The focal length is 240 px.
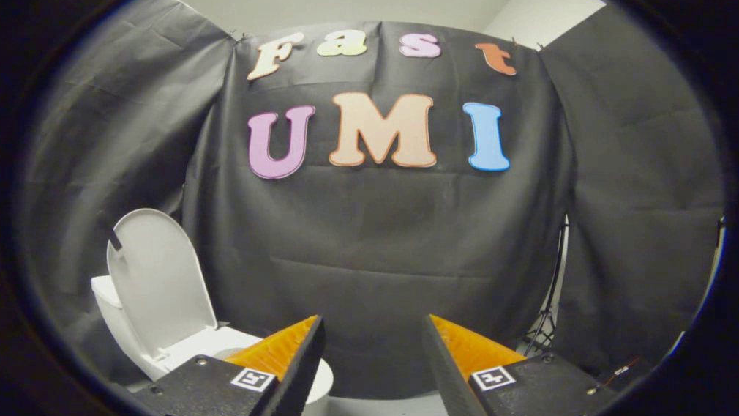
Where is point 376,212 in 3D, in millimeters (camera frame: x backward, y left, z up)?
(-746, -22, -17)

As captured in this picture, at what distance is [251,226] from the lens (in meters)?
0.800

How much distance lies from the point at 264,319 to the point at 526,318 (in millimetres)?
1058

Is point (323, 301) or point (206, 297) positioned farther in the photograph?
point (323, 301)

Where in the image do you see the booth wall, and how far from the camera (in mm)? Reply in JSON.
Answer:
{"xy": [383, 259], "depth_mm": 736}

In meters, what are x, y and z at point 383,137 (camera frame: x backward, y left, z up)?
(-0.748, -0.045, 0.268)

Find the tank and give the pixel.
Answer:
(104, 290)

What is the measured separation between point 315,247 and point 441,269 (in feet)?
1.383

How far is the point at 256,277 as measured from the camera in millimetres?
788

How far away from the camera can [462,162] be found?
72.0 centimetres

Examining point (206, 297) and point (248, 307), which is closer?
point (206, 297)

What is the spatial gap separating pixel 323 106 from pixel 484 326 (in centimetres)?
109.9

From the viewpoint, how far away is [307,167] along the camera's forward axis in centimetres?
78.1

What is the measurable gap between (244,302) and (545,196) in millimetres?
1261

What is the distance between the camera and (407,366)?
70.1 cm

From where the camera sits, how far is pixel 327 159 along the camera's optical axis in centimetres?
77.1

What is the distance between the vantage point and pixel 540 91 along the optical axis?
26.20 inches

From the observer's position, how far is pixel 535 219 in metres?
0.686
